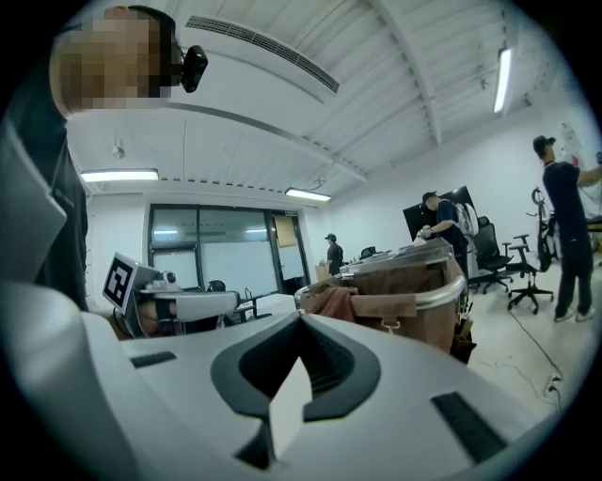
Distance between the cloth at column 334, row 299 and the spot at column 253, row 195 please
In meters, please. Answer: I'd say 3.23 meters.
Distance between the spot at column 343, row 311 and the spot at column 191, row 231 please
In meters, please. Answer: I'd say 3.46 meters.
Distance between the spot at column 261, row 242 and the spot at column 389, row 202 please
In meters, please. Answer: I'd say 3.28 meters.
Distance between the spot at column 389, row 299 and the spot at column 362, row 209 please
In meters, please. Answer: I'd say 3.67 meters.
